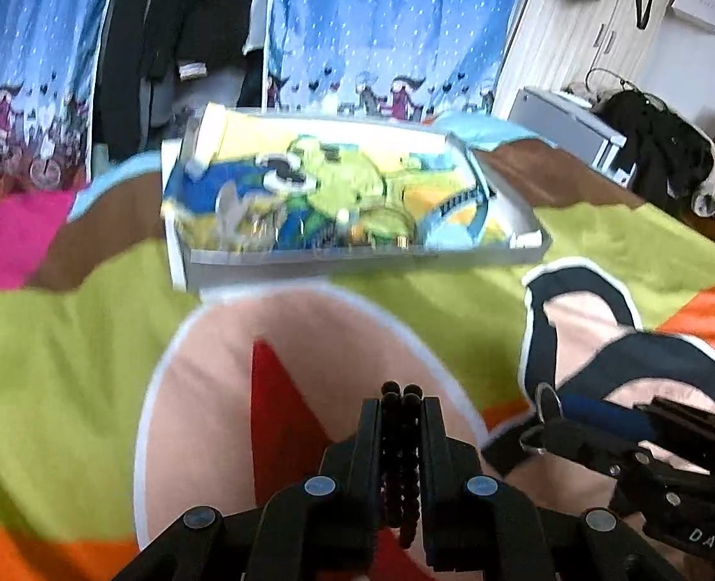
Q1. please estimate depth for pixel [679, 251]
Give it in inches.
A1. Around 20.1 inches.

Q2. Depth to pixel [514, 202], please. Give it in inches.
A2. It's about 16.6 inches away.

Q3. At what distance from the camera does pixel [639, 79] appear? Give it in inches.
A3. I'd estimate 43.5 inches.

